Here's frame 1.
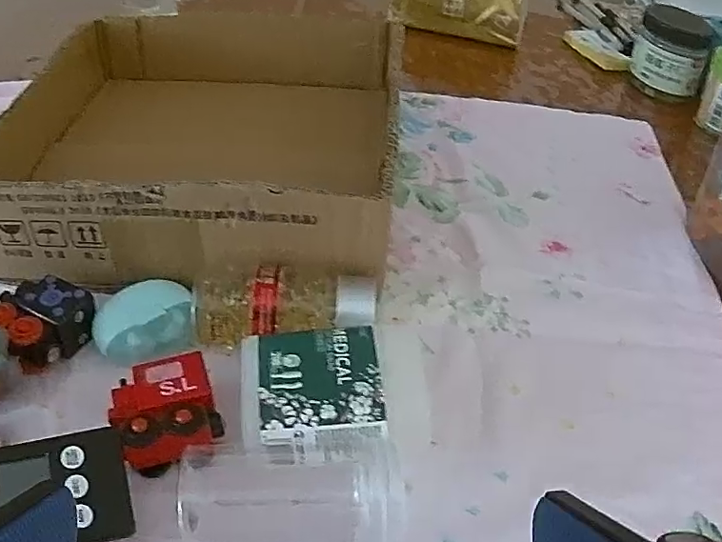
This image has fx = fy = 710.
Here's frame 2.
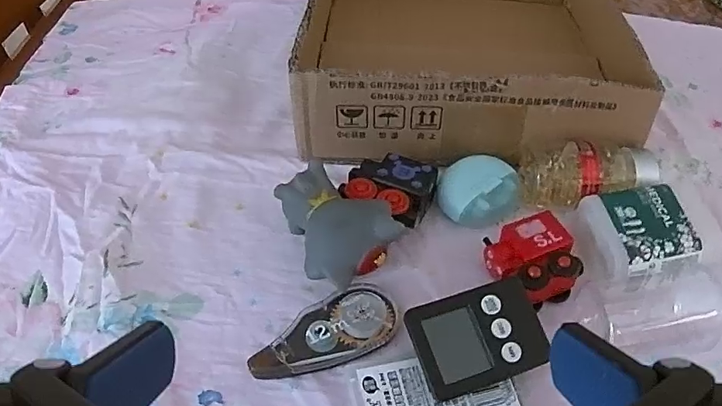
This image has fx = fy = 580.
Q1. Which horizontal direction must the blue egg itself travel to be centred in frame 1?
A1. right

